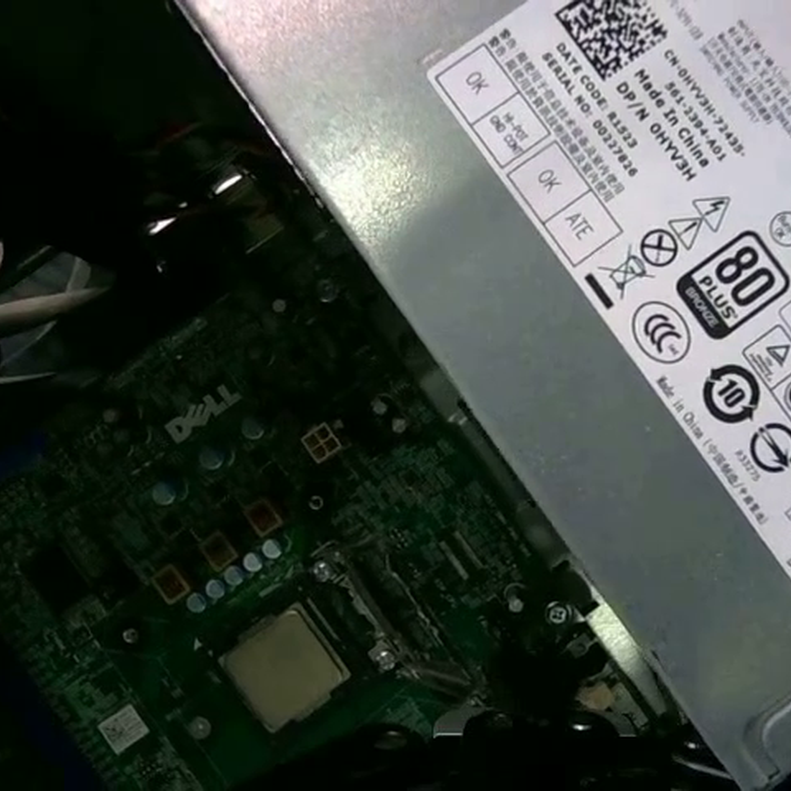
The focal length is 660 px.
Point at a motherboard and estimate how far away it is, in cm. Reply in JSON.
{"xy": [246, 556], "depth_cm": 20.8}
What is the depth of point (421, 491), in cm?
21.8
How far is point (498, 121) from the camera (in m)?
0.078
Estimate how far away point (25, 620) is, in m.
0.213
